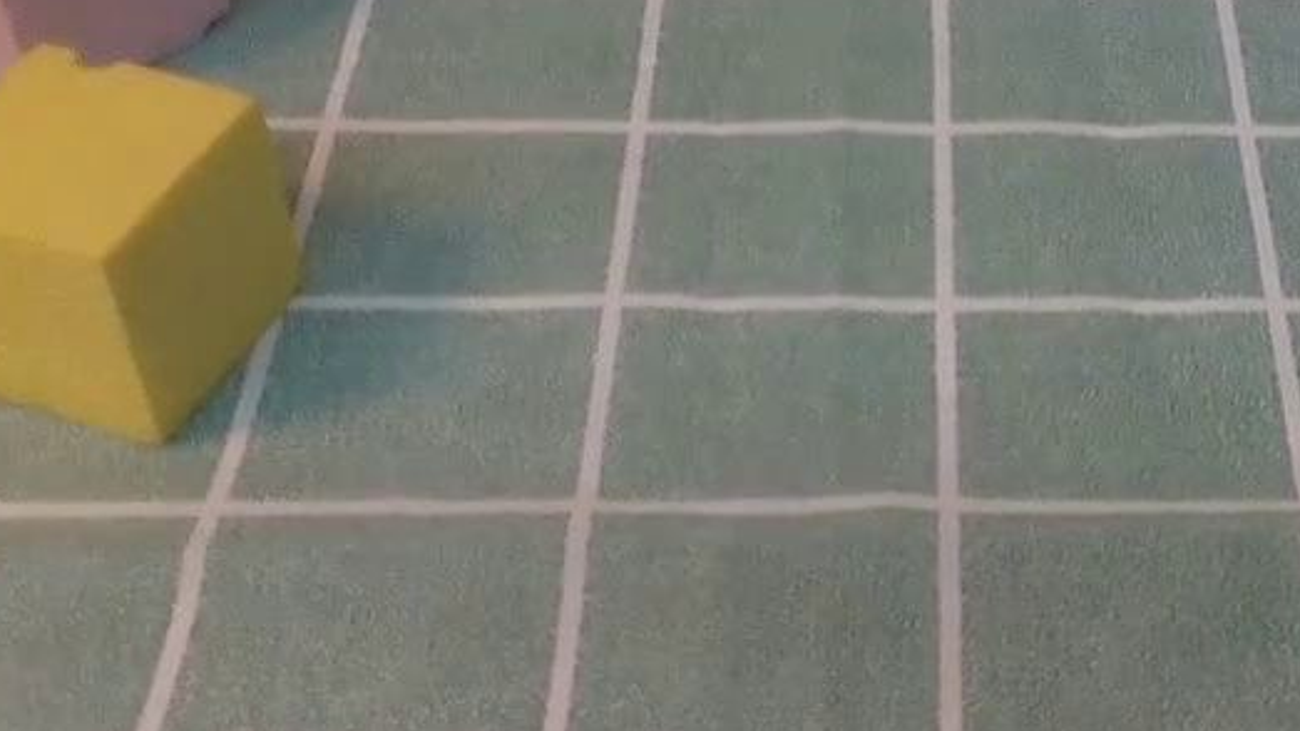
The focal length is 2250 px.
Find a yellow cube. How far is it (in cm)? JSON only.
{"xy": [93, 237], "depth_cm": 28.8}
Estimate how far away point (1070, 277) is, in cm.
33.4
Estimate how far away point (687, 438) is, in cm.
31.1
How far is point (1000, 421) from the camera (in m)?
0.313
